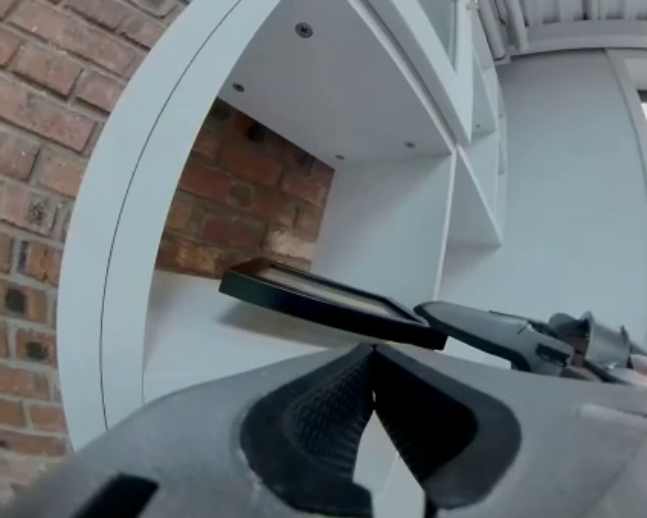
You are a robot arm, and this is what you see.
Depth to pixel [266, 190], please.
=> About 42.0 cm.
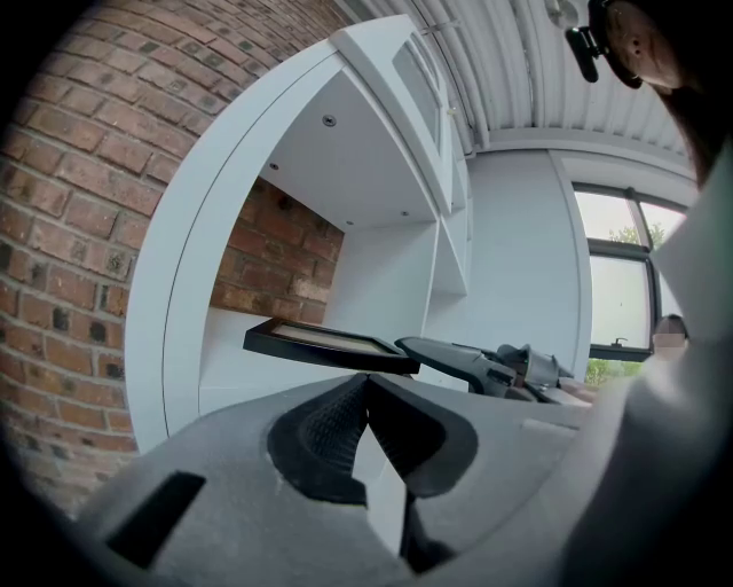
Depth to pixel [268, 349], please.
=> About 12.6 cm.
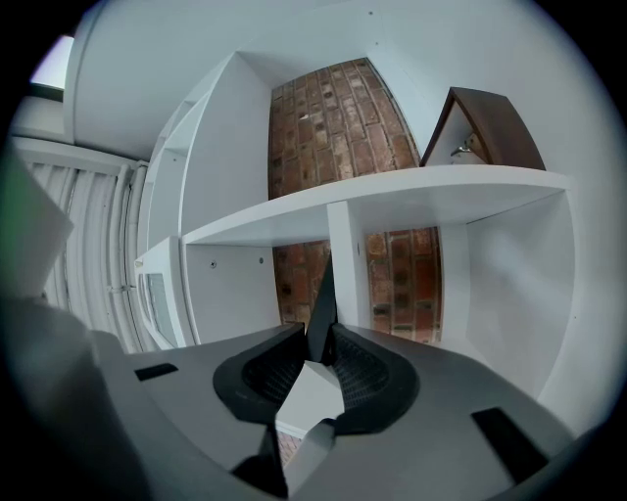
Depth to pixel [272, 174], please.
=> About 49.5 cm.
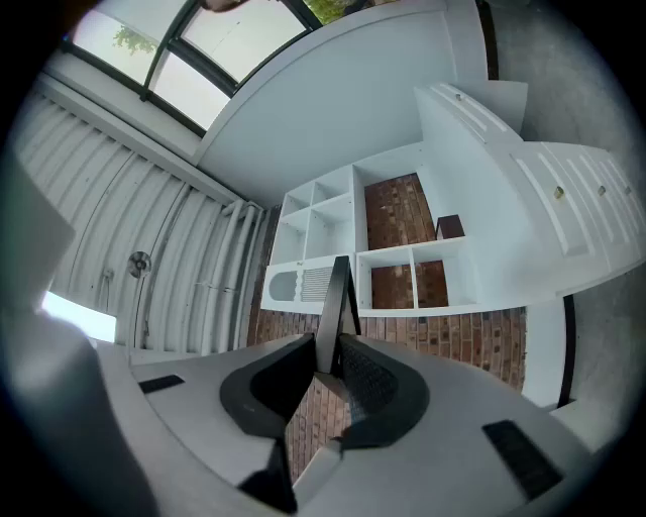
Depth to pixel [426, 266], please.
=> About 80.5 cm.
